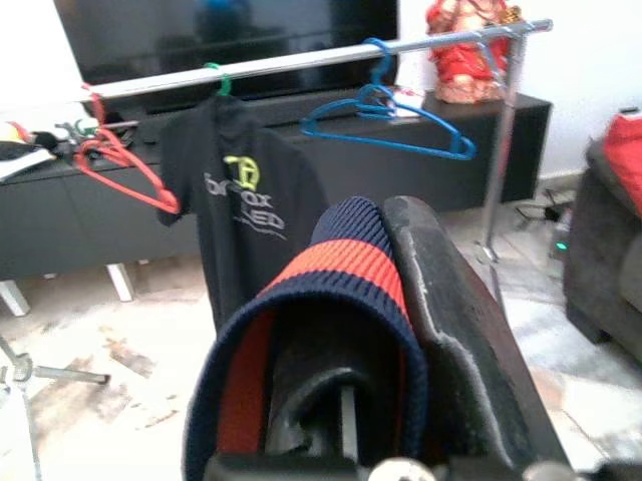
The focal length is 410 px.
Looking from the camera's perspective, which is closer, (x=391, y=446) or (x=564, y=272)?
(x=391, y=446)

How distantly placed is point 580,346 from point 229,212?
1.085 metres

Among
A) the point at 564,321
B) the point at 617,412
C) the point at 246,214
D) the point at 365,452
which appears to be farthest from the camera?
the point at 564,321

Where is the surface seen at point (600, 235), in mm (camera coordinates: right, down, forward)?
(680, 4, 991)

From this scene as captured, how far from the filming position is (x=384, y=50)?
2.171 feet

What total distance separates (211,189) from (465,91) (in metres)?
0.989

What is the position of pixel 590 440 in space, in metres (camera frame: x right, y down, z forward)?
(0.624, 0.480, 0.946)

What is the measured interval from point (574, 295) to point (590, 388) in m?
0.244

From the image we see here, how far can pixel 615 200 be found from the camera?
92.7 centimetres

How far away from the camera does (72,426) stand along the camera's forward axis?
3.570 ft

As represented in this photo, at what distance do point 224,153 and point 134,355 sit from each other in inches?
35.17

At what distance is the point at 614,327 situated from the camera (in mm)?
995

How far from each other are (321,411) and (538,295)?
1543 mm

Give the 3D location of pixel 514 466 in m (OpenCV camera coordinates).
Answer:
(0.030, 0.036, 0.062)

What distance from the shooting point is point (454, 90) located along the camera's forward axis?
1362mm

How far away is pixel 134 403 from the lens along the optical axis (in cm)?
113.1

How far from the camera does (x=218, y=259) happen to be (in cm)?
81.2

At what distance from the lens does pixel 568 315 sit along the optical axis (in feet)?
3.917

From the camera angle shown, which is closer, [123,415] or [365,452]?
[365,452]

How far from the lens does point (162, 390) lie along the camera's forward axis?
115.9 centimetres

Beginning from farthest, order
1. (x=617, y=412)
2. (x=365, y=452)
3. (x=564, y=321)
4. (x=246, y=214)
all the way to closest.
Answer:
(x=564, y=321), (x=617, y=412), (x=246, y=214), (x=365, y=452)
